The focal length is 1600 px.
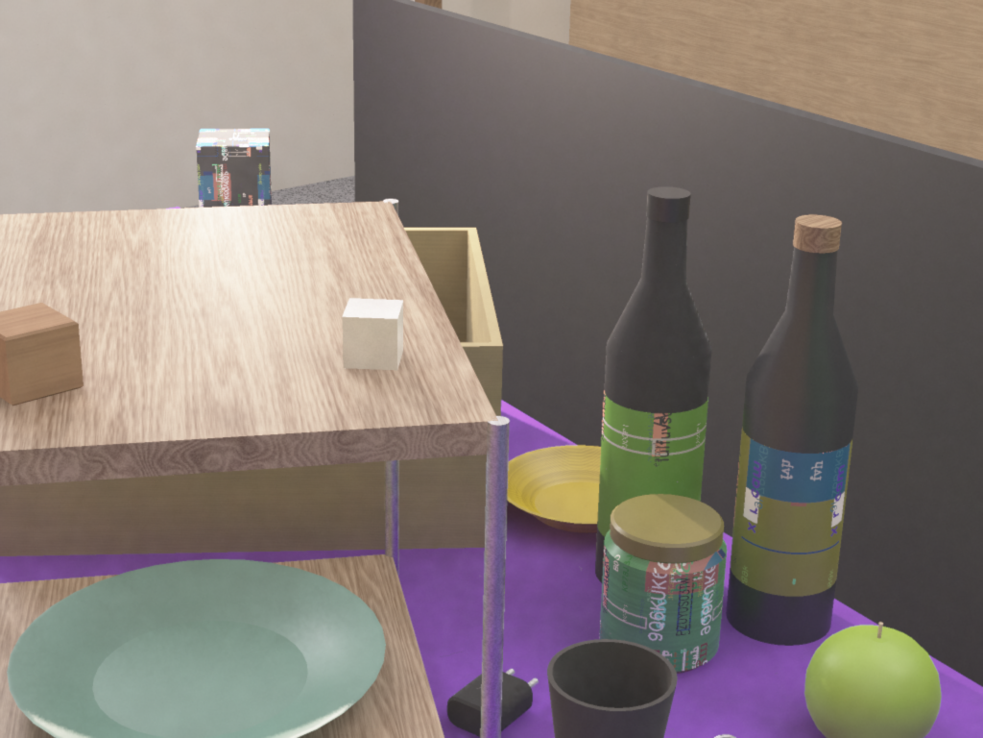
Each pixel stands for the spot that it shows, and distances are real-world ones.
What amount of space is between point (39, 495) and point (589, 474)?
1.488ft

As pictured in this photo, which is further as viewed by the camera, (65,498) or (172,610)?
(65,498)

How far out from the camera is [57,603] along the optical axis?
3.552 feet

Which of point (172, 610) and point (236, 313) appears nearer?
point (236, 313)

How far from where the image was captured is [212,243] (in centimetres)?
100.6

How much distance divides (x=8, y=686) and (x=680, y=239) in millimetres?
539

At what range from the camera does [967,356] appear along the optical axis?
1.394 meters

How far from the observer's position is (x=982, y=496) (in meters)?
1.411

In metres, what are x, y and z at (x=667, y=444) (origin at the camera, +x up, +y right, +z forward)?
(-0.054, 0.126, 1.141)

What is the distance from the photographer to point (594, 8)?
5432mm

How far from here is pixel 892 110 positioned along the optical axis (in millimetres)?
4593

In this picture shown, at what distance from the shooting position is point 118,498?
1215 millimetres

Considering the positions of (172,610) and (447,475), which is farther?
(447,475)

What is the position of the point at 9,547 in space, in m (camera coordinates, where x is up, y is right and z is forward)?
(-0.137, -0.370, 1.224)

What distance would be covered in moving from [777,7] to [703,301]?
11.077 ft

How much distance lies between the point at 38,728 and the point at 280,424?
35.9 centimetres

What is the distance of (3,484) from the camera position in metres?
0.724
